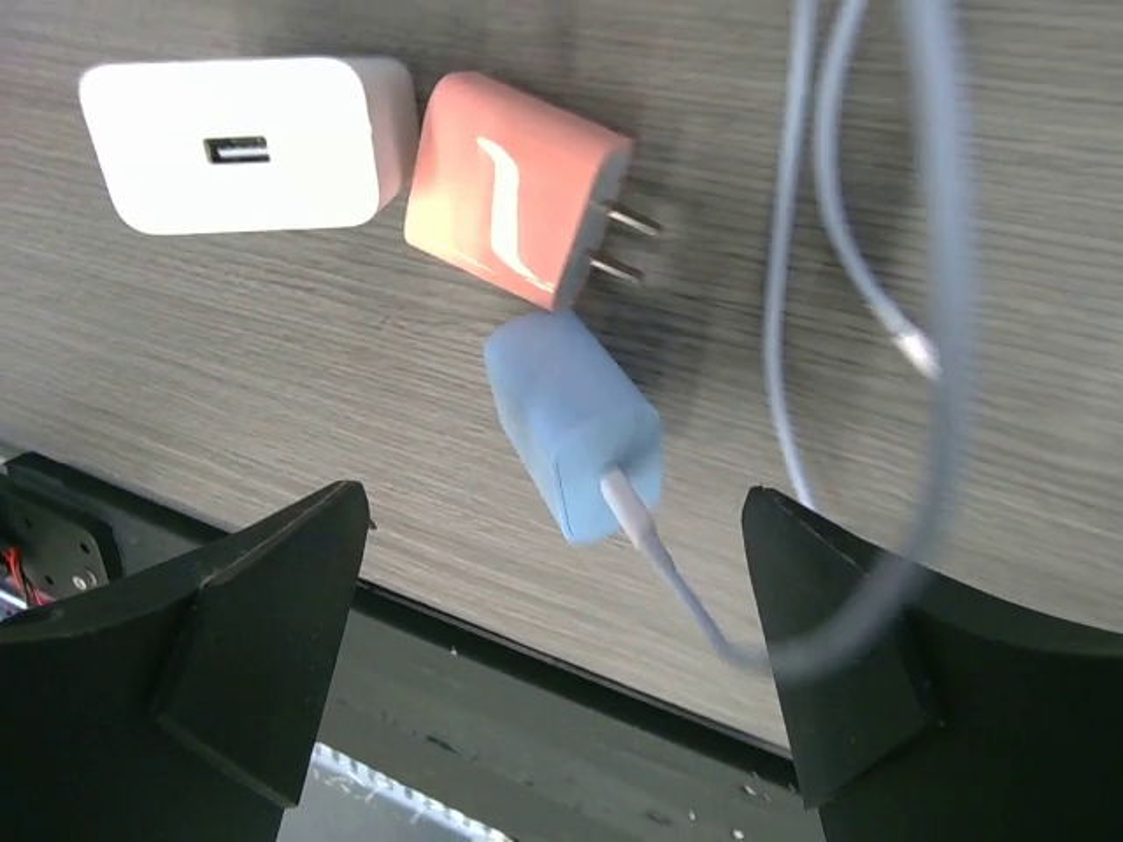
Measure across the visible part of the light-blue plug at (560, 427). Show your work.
Real span ≈ 3.3 cm
Endpoints: (517, 451), (635, 386)
Apparent span = sqrt((635 - 517)^2 + (451 - 386)^2) = 135 px
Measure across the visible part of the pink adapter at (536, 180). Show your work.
Real span ≈ 4.1 cm
Endpoints: (492, 282), (566, 112)
Apparent span = sqrt((566 - 492)^2 + (282 - 112)^2) = 185 px
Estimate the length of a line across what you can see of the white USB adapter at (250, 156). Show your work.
Real span ≈ 3.2 cm
Endpoints: (246, 58), (253, 230)
Apparent span = sqrt((253 - 246)^2 + (230 - 58)^2) = 172 px
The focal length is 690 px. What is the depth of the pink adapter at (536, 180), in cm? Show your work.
Depth = focal length * real span / apparent span = 690 * 4.1 / 185 = 15.3 cm
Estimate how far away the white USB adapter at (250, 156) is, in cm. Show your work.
Depth = focal length * real span / apparent span = 690 * 3.2 / 172 = 12.8 cm
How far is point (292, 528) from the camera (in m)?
0.11
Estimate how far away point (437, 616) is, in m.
0.28
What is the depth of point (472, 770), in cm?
30.9
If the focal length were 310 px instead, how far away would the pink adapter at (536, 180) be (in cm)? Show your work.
Depth = focal length * real span / apparent span = 310 * 4.1 / 185 = 6.9 cm
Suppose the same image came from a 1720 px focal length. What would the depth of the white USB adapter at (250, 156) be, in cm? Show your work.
Depth = focal length * real span / apparent span = 1720 * 3.2 / 172 = 32.0 cm
